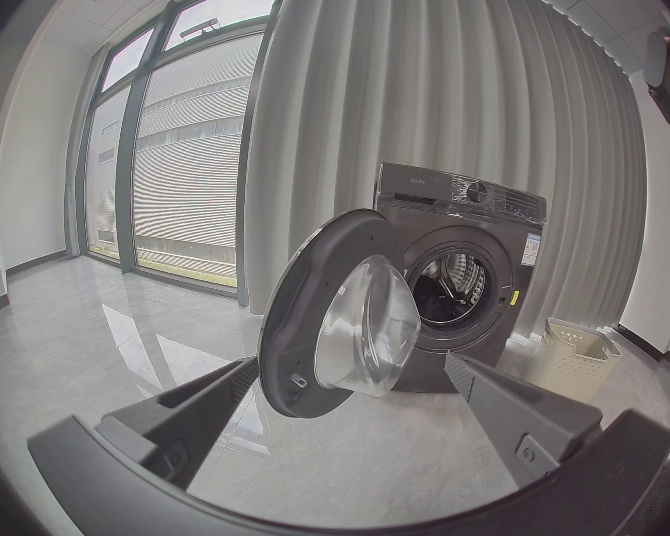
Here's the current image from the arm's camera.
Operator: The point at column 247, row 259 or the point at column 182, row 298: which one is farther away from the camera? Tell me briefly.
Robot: The point at column 182, row 298.
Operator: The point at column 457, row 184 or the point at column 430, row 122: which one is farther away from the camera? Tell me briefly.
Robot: The point at column 430, row 122.
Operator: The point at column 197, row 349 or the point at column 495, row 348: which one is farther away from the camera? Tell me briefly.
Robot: The point at column 197, row 349.
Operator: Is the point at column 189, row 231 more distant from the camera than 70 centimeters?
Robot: yes
